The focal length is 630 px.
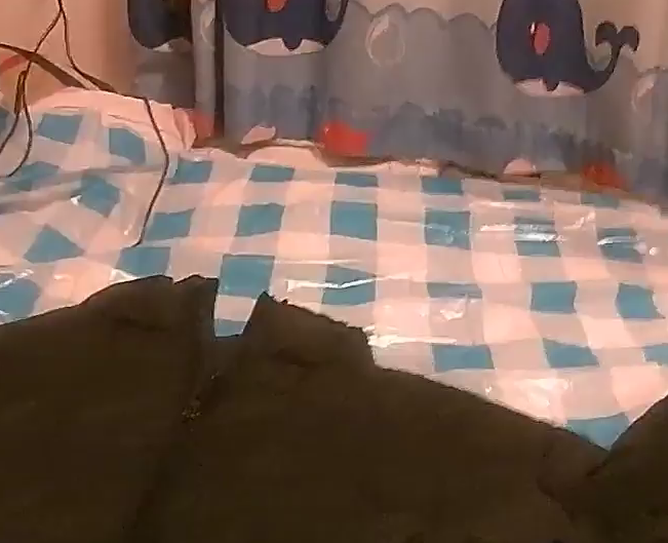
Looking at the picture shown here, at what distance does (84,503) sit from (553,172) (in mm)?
1005

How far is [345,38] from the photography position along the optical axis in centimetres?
99.4

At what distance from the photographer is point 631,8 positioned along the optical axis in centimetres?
94.2

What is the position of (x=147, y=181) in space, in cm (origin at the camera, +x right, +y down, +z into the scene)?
(-24.2, -12.4, 80.2)

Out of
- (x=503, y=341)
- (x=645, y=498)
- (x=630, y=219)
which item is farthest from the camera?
(x=630, y=219)

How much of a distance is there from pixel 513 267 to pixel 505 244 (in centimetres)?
4.4

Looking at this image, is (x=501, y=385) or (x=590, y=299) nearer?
(x=501, y=385)

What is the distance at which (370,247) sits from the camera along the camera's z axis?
73.4 cm

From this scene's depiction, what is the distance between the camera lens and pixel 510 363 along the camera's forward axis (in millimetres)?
578

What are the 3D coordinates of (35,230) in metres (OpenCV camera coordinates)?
(-0.337, -0.056, 0.663)

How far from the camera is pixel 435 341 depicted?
61.1cm

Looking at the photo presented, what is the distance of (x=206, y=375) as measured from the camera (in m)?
0.48

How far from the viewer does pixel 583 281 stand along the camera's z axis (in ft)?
2.31

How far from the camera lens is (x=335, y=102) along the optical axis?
1.05 meters

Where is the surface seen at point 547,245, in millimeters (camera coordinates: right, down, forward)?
(264, -38, 753)

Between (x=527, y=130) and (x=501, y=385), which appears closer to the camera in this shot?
(x=501, y=385)

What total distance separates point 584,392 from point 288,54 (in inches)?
29.24

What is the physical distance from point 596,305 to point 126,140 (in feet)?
2.03

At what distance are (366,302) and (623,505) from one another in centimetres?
38.1

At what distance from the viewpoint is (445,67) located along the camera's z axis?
102.4cm

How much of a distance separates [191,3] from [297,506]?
94.6 centimetres

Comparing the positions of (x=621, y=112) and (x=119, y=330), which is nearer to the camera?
(x=119, y=330)

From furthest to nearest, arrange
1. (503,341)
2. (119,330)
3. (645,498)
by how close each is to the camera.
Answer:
(503,341), (119,330), (645,498)
